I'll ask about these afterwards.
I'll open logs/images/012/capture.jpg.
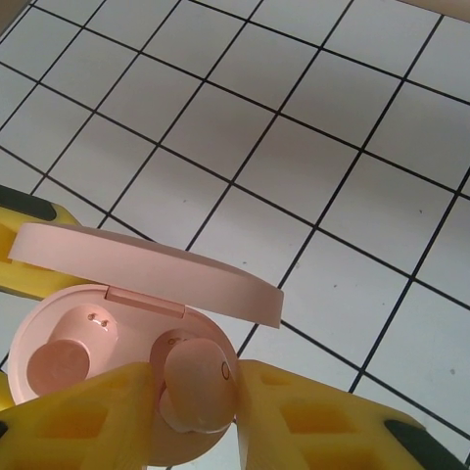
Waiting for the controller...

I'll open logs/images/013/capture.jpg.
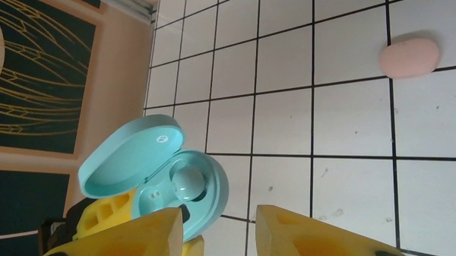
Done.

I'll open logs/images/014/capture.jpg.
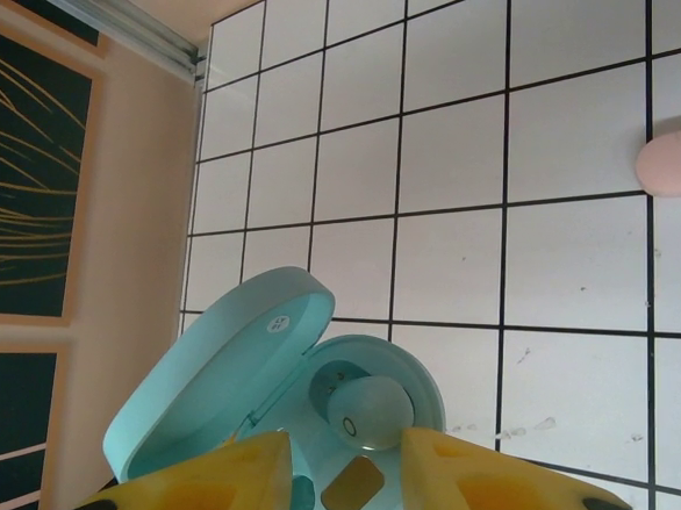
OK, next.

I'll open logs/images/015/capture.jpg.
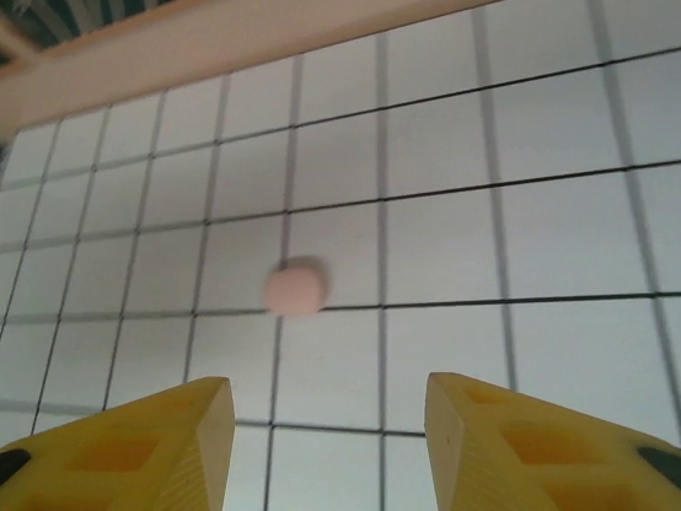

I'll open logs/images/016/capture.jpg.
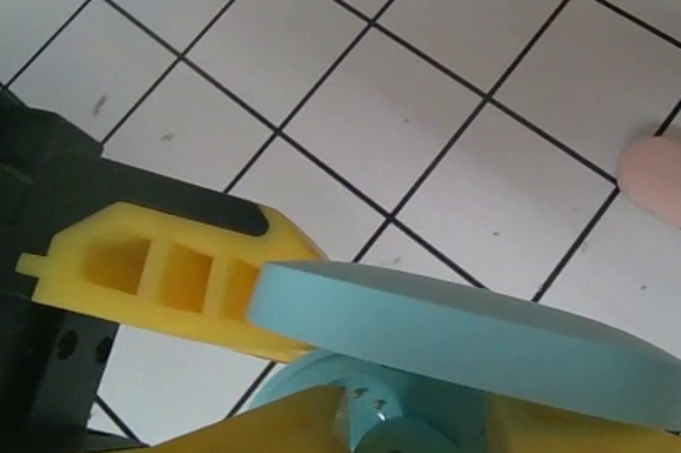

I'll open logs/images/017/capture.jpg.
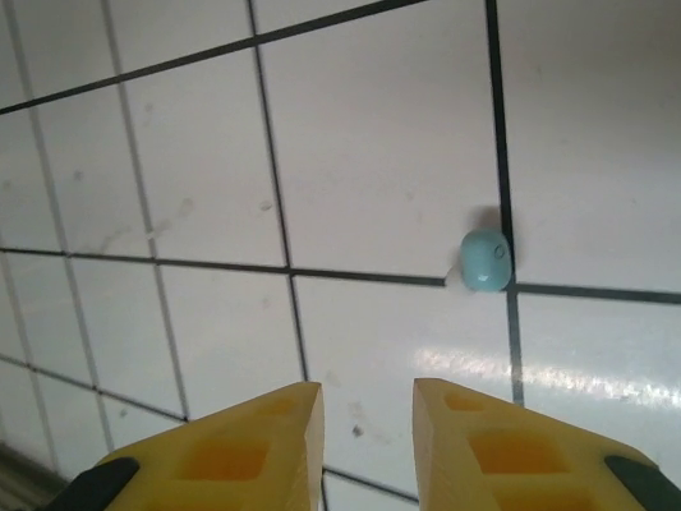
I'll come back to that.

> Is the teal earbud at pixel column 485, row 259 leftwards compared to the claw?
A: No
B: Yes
A
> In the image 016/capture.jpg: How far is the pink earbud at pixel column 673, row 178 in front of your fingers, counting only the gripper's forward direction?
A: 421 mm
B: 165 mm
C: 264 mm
C
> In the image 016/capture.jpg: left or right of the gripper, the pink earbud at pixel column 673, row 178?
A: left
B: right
B
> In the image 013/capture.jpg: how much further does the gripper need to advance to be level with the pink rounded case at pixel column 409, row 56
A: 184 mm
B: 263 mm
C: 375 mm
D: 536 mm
B
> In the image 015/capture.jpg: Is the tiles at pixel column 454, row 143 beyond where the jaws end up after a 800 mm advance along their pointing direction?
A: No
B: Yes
A
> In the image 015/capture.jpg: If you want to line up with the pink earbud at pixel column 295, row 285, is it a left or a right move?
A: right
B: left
B
